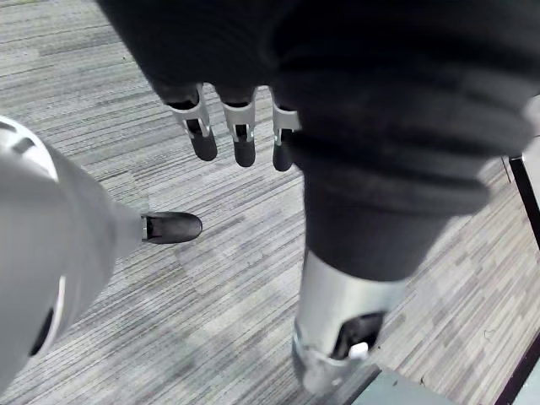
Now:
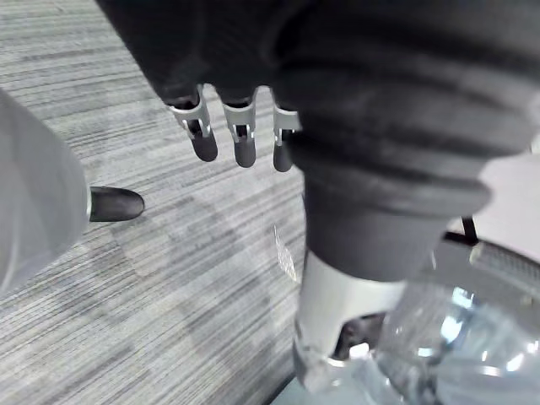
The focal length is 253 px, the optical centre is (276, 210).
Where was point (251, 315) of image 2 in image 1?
hidden
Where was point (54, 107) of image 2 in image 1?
[124, 144]
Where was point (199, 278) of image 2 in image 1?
[252, 295]
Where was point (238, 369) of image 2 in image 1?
[294, 391]
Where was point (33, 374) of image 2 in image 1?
[108, 387]
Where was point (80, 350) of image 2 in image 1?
[149, 365]
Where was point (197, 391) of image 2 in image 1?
out of view
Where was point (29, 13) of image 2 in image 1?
[99, 64]
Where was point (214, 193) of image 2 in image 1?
[263, 211]
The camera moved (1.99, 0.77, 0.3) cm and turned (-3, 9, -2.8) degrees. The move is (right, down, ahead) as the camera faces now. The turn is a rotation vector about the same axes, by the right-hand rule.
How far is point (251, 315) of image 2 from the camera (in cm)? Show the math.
In image 1: hidden, so can't triangulate
Depth by eye ≈ 64.4 cm
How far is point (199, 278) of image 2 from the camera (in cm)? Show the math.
In image 1: (252, 295)
Lens distortion: small
Corrected for the turn = (252, 295) rotated by (3, -9, 2.8) degrees = (208, 280)
Parallax in x = 208 − 199 = 9 px, too small to triangulate
Depth by eye ≈ 57.7 cm
